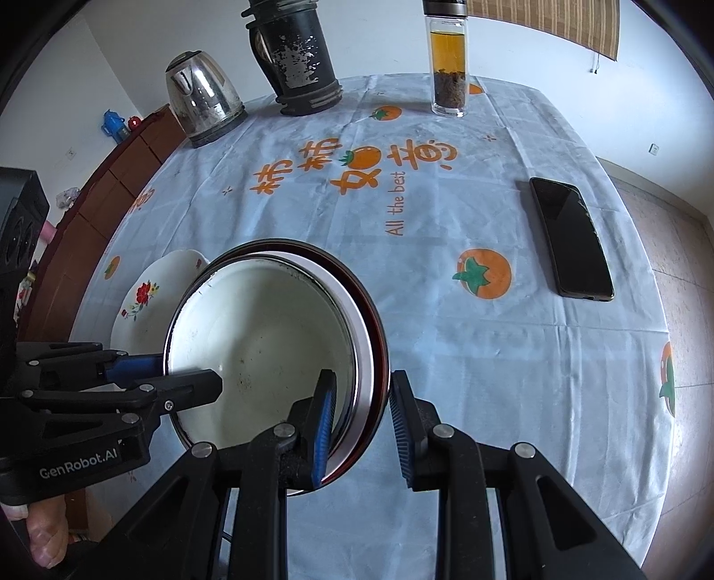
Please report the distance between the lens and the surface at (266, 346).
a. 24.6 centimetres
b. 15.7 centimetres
b. 15.7 centimetres
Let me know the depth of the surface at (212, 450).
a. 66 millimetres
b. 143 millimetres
a. 66 millimetres
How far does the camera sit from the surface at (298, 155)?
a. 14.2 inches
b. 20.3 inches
a. 14.2 inches
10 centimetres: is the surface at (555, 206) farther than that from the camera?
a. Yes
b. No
a. Yes
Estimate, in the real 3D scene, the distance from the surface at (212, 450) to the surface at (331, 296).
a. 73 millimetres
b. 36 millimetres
a. 73 millimetres
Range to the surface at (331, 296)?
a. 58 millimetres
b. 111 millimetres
b. 111 millimetres
